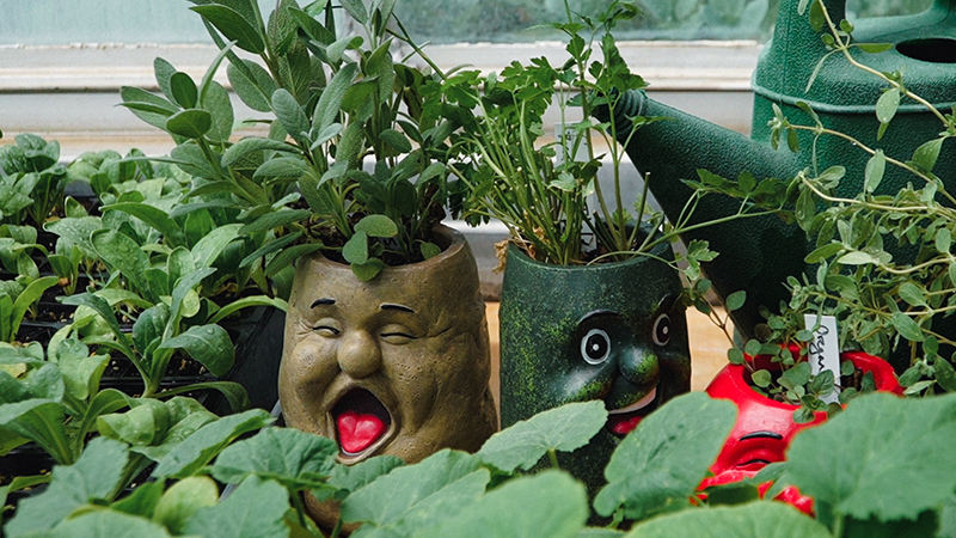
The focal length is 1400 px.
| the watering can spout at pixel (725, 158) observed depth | 92.6 centimeters |
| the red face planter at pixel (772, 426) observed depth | 86.3 centimeters |
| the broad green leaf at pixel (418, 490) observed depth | 62.7 centimeters |
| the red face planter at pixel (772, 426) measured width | 13.7 centimeters |
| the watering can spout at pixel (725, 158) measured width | 9.2 centimeters |
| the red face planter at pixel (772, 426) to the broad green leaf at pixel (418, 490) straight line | 31.4 centimeters |
